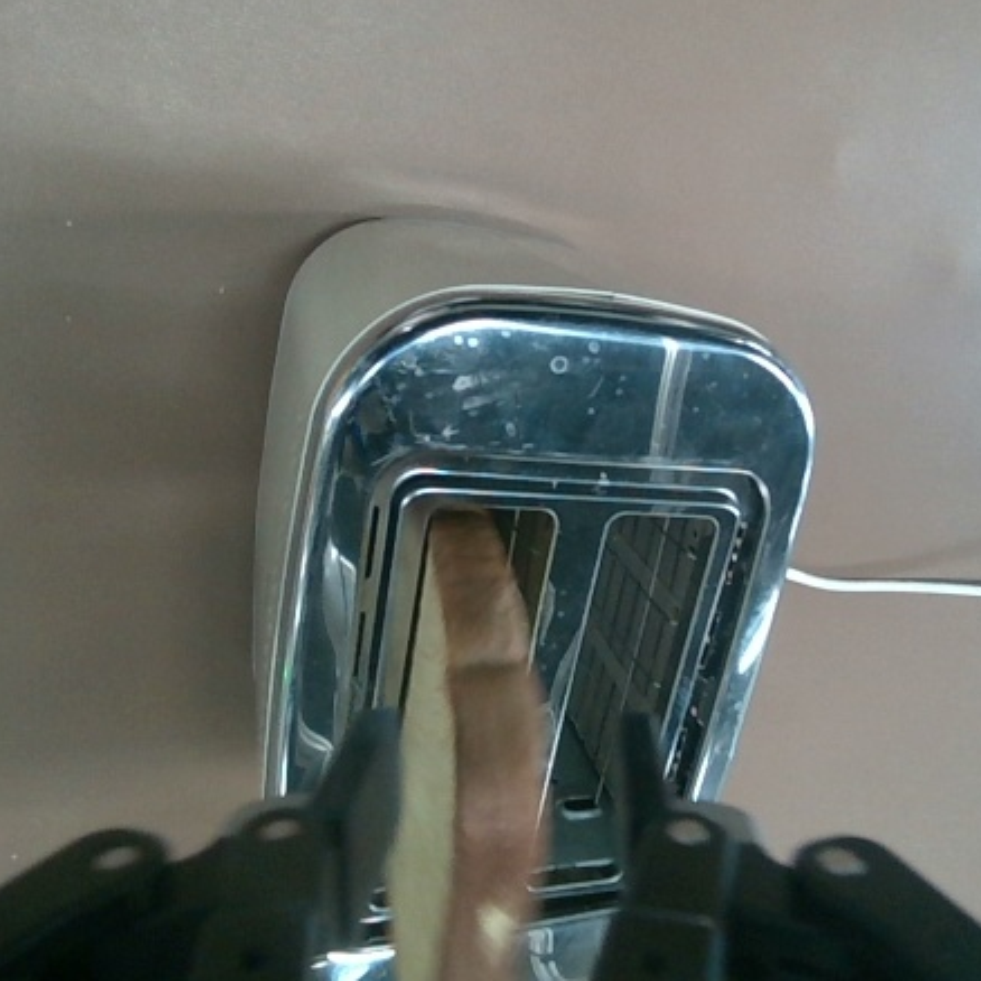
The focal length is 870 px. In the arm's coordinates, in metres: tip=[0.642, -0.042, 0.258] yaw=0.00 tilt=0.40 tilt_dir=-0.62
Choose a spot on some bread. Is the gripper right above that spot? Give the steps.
Bread: at (469, 737)
Spot straight below the gripper: (447, 614)
Offset right in the picture ≈ -0.004 m
Offset up in the picture ≈ -0.009 m
Picture right, in the arm's axes = (cos(yaw), sin(yaw)) = (cos(0.00), sin(0.00)) = (1.000, 0.000)
Picture up, in the arm's axes = (-sin(yaw), cos(yaw)) = (0.000, 1.000)
Move = offset right × picture right + offset up × picture up = -0.004 × (1.000, 0.000) + (-0.009) × (0.000, 1.000) = (-0.004, -0.009) m
Target = tip + move = (0.642, -0.042) + (-0.004, -0.009) = (0.638, -0.051) m
Length of the move = √((-0.004)² + (-0.009)²) = 0.010 m
Lined up (within 0.02 m)? 0.010 < 0.02, so yes
